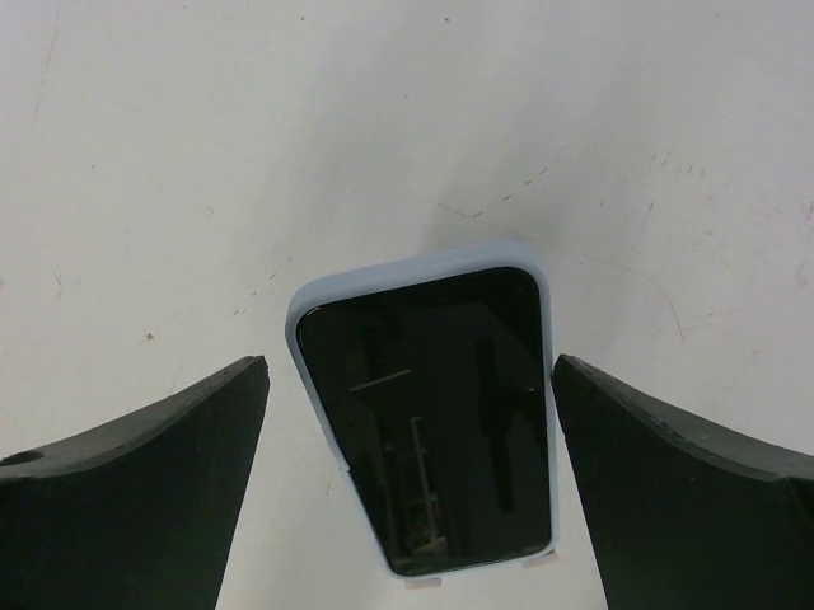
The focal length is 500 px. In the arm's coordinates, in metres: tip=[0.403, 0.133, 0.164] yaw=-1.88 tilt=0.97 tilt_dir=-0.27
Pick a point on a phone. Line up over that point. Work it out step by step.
Phone: at (422, 355)
Going straight down, the gripper lands at: (408, 365)
Gap right in the picture ≈ 0.004 m
Gap up in the picture ≈ 0.002 m
Picture right, in the arm's axes = (cos(yaw), sin(yaw)) = (cos(-1.88), sin(-1.88)) = (-0.304, -0.953)
Picture up, in the arm's axes = (-sin(yaw), cos(yaw)) = (0.953, -0.304)
Move = gap right × picture right + gap up × picture up = 0.004 × (-0.304, -0.953) + 0.002 × (0.953, -0.304) = (0.001, -0.004) m
Goal = tip + move = (0.403, 0.133) + (0.001, -0.004) = (0.404, 0.129) m
Distance to move = √(0.001² + (-0.004)²) = 0.004 m
Already lined up (within 0.02 m)? 0.004 < 0.02, so yes
